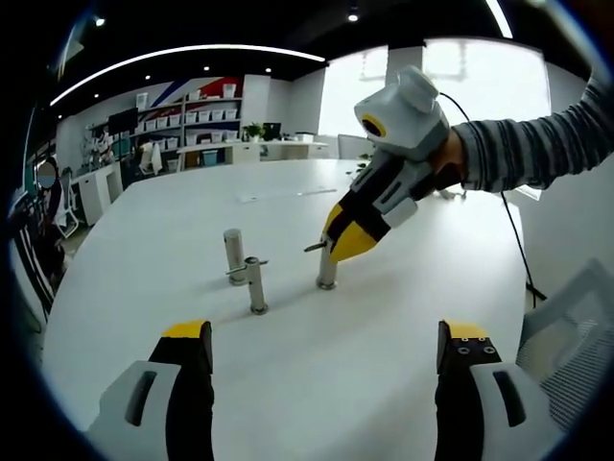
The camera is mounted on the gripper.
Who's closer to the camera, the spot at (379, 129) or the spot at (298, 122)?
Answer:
spot at (379, 129)
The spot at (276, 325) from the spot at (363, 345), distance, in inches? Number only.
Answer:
3.3
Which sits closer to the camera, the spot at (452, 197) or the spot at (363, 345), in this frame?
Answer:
spot at (363, 345)
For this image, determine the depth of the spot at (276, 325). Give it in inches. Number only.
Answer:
7.1
